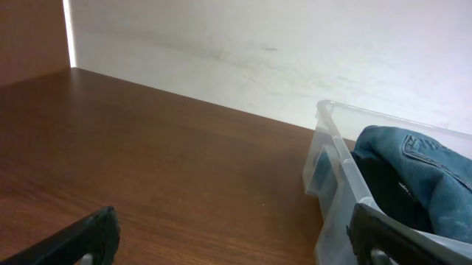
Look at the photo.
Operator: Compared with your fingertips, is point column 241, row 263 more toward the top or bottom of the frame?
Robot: Bottom.
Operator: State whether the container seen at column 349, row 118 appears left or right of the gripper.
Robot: Right.
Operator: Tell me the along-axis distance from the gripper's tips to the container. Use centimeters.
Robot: 30.1 cm.
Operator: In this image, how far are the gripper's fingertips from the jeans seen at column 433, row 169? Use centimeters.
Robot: 23.3 cm.
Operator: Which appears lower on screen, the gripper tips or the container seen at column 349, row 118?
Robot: The gripper tips.
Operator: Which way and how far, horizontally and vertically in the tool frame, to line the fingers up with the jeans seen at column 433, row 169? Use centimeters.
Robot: 19.1 cm to the right, then 6.1 cm down.
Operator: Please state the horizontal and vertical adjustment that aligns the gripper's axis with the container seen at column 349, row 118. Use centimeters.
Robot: 19.1 cm to the right, then 8.4 cm down.
